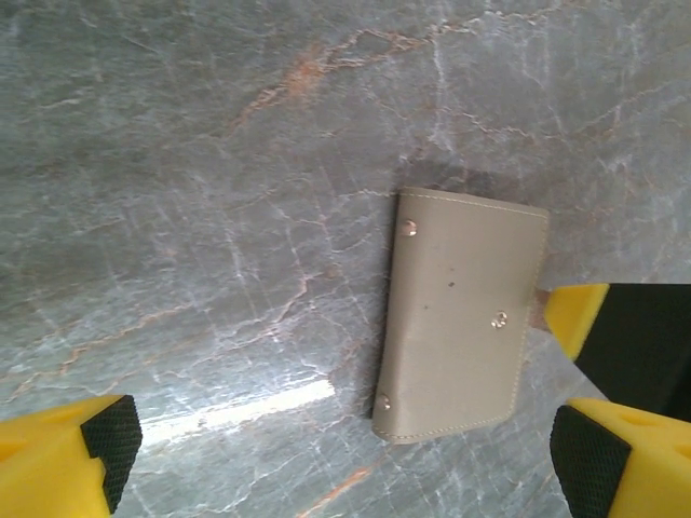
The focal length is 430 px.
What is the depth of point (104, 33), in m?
0.12
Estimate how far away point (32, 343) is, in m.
0.12
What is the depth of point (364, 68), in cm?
15.8
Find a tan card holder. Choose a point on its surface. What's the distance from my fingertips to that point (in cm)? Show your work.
Where the fingertips would meet: pixel (345, 417), depth: about 9.4 cm
Tan card holder: pixel (466, 250), depth: about 17.5 cm
Ahead = object depth - fingertip depth = 17.5 - 9.4 = 8.1 cm
Right of the fingertips: about 5.1 cm
Down from the fingertips: about -3.8 cm
Total distance = sqrt(ahead^2 + right^2 + down^2) = sqrt(8.1^2 + 5.1^2 + (-3.8)^2) = 10.3 cm
